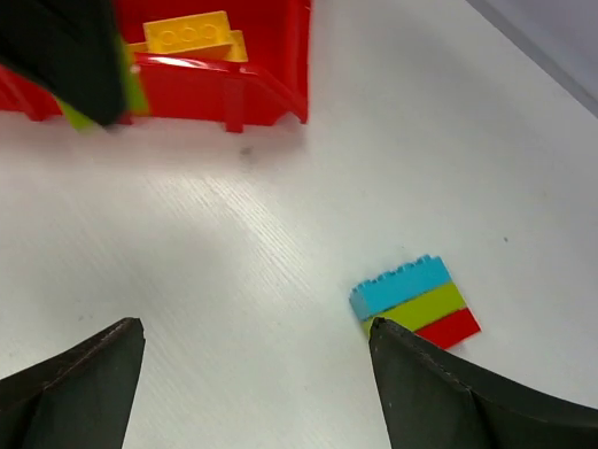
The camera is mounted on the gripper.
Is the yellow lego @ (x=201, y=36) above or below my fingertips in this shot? above
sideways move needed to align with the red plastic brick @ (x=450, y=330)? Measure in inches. right: 5.1 in
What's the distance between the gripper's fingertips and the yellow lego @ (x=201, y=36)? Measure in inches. 11.0 in
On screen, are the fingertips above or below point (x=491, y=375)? above
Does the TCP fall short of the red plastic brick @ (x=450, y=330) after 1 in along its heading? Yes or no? yes
